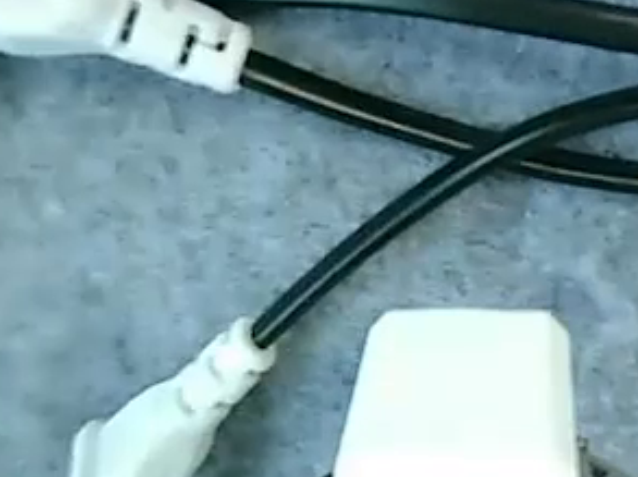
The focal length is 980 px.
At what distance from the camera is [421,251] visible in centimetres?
16.0

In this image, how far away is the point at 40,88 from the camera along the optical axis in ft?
0.552

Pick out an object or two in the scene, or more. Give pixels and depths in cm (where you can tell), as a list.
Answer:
- loose two-prong plug [127, 469]: 17.5 cm
- white outlet socket [460, 395]

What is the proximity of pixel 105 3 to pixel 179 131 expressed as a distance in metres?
0.022

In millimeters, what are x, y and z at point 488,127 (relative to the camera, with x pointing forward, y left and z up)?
(150, -26, 17)

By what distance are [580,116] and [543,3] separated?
1.7cm

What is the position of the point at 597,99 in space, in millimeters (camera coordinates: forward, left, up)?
(145, -41, 21)

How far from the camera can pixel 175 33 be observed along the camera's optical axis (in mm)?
153

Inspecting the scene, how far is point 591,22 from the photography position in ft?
0.459

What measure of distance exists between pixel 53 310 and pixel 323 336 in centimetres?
4.7

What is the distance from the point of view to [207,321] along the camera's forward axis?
0.171 meters

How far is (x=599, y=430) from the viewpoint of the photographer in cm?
16.1

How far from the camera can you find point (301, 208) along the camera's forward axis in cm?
16.2

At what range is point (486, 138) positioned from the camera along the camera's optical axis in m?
0.150
